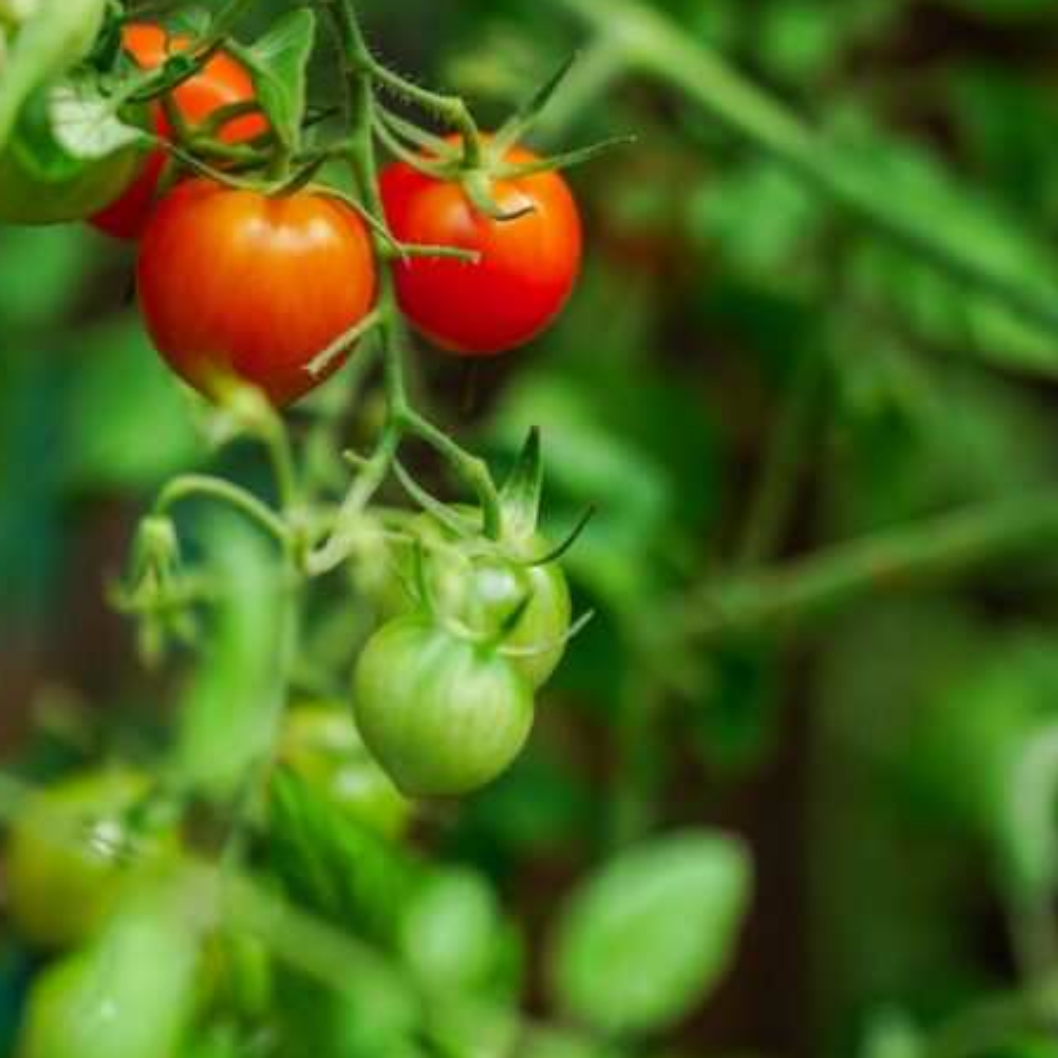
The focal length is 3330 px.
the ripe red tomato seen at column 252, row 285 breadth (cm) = 3.2
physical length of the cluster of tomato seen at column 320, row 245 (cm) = 6.7
